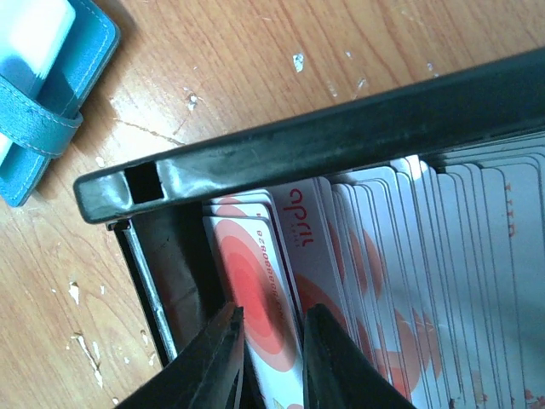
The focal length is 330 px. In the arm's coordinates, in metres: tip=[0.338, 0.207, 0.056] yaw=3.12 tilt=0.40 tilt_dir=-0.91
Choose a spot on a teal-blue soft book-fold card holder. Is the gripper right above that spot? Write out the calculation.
Teal-blue soft book-fold card holder: pixel (43, 125)
Spot straight below the gripper: (283, 305)
Gap right in the picture ≈ -0.104 m
Gap up in the picture ≈ 0.058 m
Picture right, in the arm's axes = (cos(yaw), sin(yaw)) = (cos(3.12), sin(3.12)) = (-1.000, 0.022)
Picture up, in the arm's axes = (-sin(yaw), cos(yaw)) = (-0.022, -1.000)
Move = gap right × picture right + gap up × picture up = -0.104 × (-1.000, 0.022) + 0.058 × (-0.022, -1.000) = (0.103, -0.060) m
Target = tip + move = (0.338, 0.207) + (0.103, -0.060) = (0.441, 0.147) m
Length of the move = √(0.103² + (-0.060)²) = 0.119 m
Lined up (within 0.02 m)? 0.119 ≥ 0.02, so no
